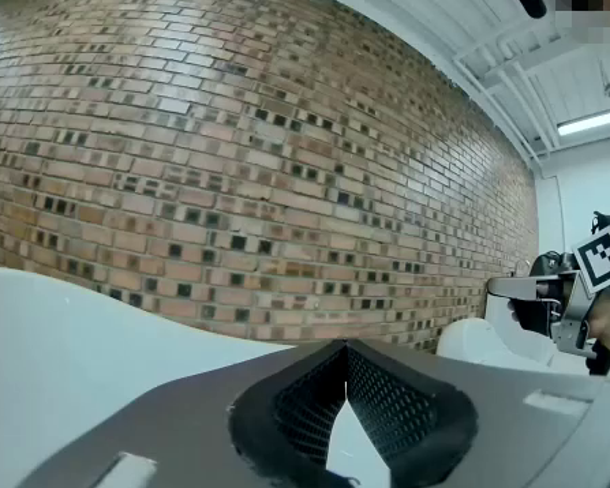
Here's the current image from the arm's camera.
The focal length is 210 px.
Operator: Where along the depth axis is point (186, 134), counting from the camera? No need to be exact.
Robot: About 60 centimetres.
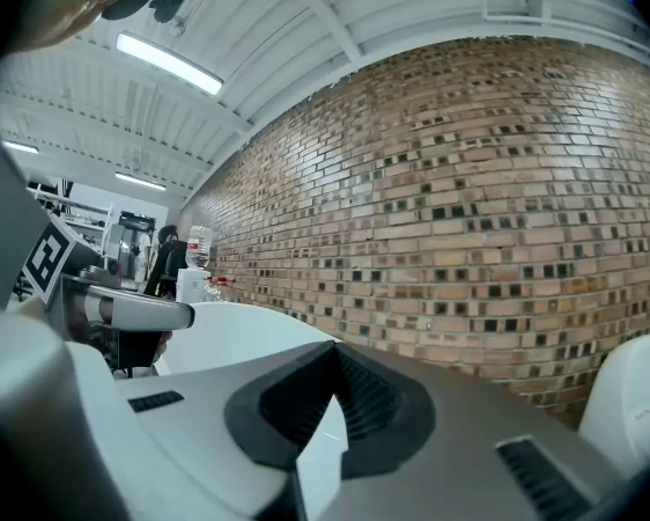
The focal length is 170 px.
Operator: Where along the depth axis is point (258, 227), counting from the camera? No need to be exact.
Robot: About 128 centimetres.
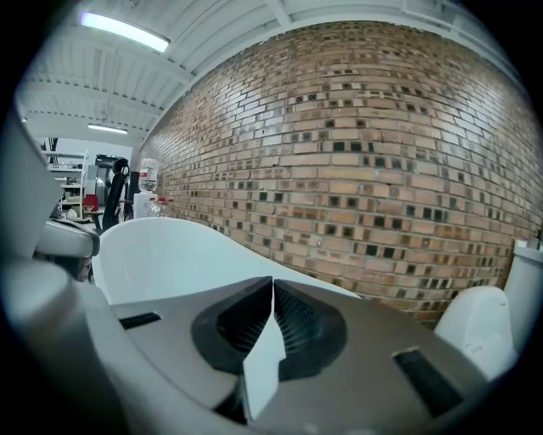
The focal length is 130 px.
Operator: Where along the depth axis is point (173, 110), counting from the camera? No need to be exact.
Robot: About 142 centimetres.
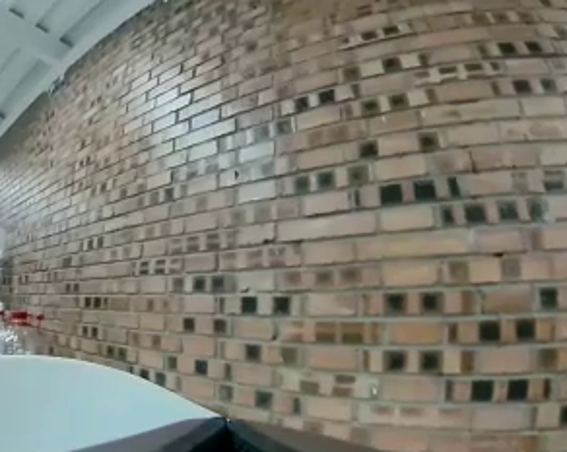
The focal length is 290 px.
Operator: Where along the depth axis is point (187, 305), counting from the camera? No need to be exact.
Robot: About 78 centimetres.
